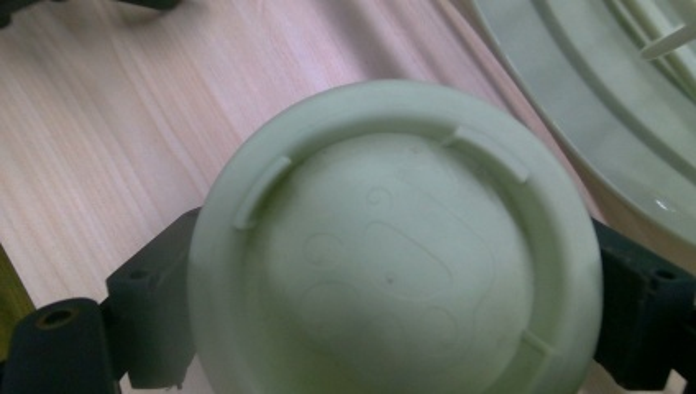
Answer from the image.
sensor-to-point at column 568, row 357 distance	0.067 metres
distance camera to the point at column 473, row 248	0.072 metres
sensor-to-point at column 176, row 322 distance	0.069 metres
depth to the point at column 486, row 69	0.159 metres
